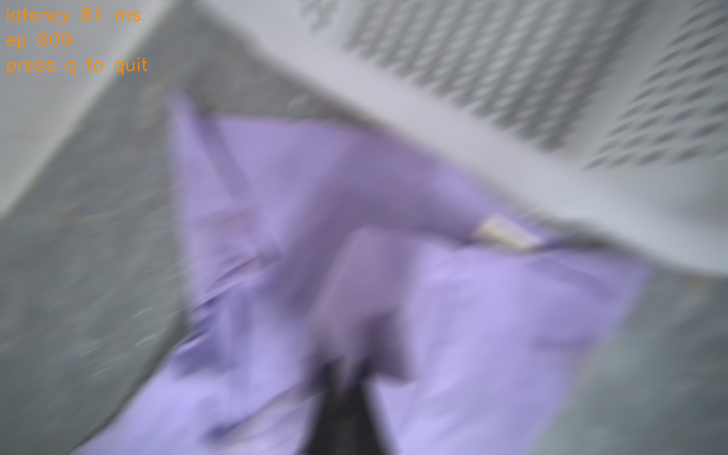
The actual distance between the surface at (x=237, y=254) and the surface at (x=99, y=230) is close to 7.1 inches.
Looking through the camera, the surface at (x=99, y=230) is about 10.8 inches away.
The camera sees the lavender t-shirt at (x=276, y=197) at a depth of 8.6 inches.
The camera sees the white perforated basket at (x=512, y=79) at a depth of 7.1 inches.
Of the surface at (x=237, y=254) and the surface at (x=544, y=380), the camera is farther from the surface at (x=237, y=254).
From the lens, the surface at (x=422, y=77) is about 7.7 inches away.
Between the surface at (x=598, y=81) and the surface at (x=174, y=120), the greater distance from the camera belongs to the surface at (x=174, y=120).
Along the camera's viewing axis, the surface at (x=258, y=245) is 8.6 inches out.
